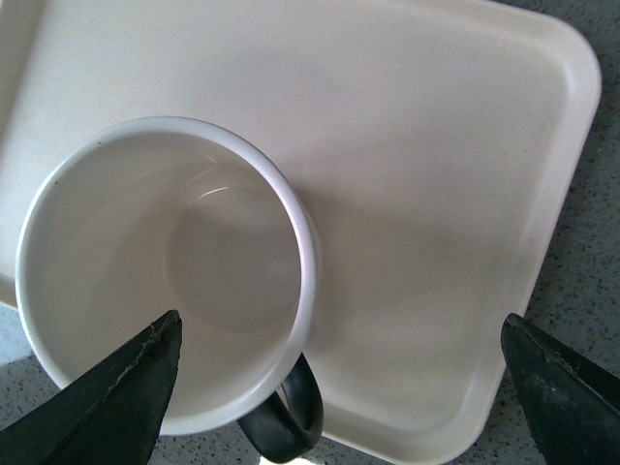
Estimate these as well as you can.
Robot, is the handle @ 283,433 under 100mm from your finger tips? yep
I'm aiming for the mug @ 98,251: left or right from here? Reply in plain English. Left!
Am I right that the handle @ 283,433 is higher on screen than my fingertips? Nope.
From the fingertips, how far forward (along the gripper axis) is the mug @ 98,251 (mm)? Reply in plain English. 44mm more.
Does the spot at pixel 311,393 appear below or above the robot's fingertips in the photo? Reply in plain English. The spot at pixel 311,393 appears below the robot's fingertips in the photo.
